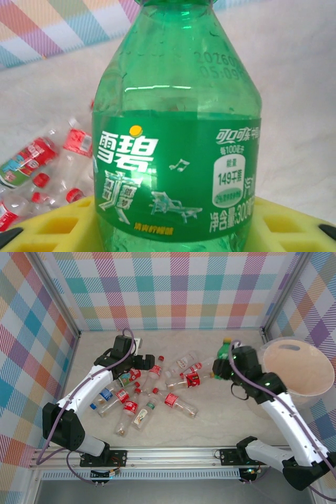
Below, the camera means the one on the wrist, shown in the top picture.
Going straight from the green bottle at (x=176, y=132) to the spot at (x=293, y=110) covers forty centimetres.
The estimated depth of the green bottle at (x=176, y=132) from the camera is five centimetres.
The spot at (x=46, y=208) has a depth from the camera of forty-five centimetres.
The depth of the spot at (x=90, y=231) is seven centimetres.
Relative to the camera, the spot at (x=166, y=47) sits at a depth of six centimetres.
The z-distance from the camera to the spot at (x=293, y=110) is thirty-seven centimetres.
